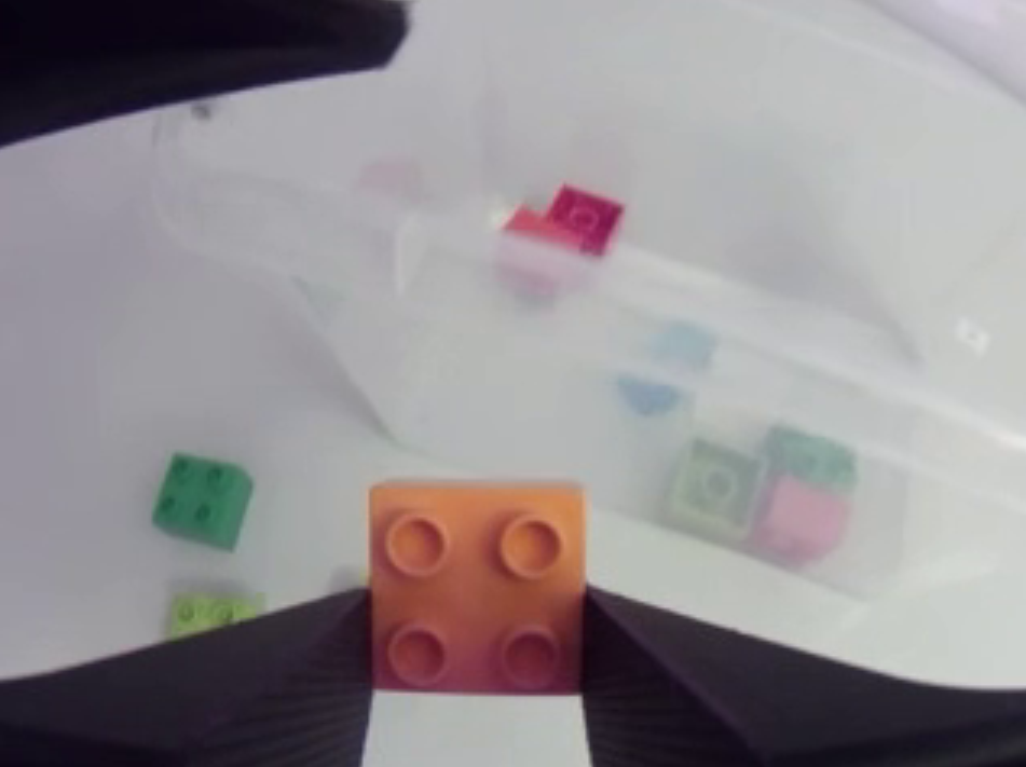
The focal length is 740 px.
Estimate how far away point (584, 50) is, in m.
0.26
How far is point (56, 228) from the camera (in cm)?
36.4
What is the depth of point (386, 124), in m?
0.24
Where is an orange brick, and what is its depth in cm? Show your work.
Pixel: (477, 597)
Opposite edges: (370, 589), (584, 589)
Size in pixels = 584 - 370 = 214 px
Actual size ~ 3.0 cm
Distance from the camera = focal length * actual size / size in pixels = 740 * 3.0 / 214 = 10.4 cm
